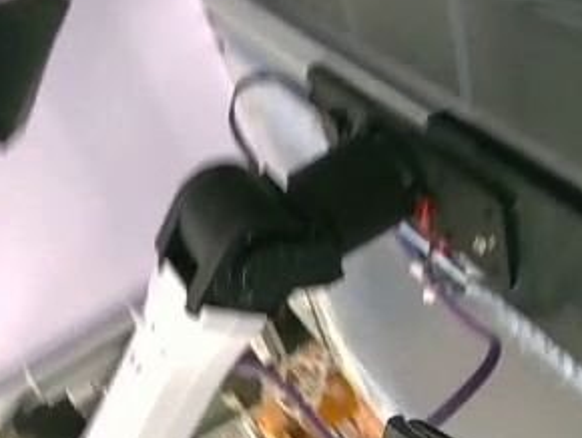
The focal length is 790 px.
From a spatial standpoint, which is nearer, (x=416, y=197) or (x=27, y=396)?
(x=416, y=197)

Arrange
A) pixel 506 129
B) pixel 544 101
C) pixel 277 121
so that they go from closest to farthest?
pixel 544 101, pixel 506 129, pixel 277 121

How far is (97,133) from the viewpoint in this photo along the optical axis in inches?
29.24

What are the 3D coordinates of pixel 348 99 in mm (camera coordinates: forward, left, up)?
(510, -33, 73)

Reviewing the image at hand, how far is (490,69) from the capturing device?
375 mm

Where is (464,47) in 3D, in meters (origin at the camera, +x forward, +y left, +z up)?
(0.387, -0.077, 0.077)

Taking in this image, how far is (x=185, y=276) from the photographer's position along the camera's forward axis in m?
0.451

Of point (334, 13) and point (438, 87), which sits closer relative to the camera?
point (438, 87)

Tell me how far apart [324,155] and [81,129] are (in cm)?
33.5

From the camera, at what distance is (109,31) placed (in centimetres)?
70.0

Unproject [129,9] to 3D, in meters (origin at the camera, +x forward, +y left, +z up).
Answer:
(0.699, 0.142, 0.182)

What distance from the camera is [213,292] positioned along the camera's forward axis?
0.427 m

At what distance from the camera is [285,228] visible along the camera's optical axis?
0.428 metres

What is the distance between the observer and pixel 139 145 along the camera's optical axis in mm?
772

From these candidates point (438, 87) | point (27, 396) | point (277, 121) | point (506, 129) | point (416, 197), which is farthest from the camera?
point (27, 396)

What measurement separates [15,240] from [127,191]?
0.122m

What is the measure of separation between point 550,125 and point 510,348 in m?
0.199

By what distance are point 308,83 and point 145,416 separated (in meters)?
0.262

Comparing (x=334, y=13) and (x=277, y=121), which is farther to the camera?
(x=277, y=121)

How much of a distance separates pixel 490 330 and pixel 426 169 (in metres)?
0.119

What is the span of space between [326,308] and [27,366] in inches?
13.12

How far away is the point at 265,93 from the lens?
70.7 centimetres

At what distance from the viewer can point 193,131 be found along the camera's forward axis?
79.1 centimetres
